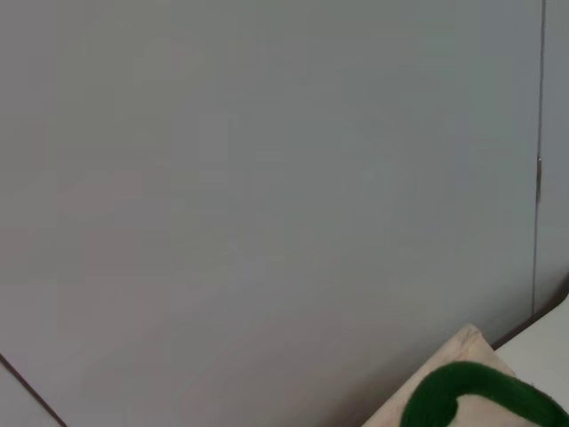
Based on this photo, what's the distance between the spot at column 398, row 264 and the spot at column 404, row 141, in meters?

Approximately 0.103 meters.

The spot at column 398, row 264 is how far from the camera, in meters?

Approximately 0.416 meters.

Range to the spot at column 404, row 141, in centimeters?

Its depth is about 36.3 centimeters.

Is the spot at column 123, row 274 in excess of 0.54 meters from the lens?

no

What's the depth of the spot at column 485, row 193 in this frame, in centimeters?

The depth is 42.9 centimeters.

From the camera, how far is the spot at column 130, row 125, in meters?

Approximately 0.265 meters.

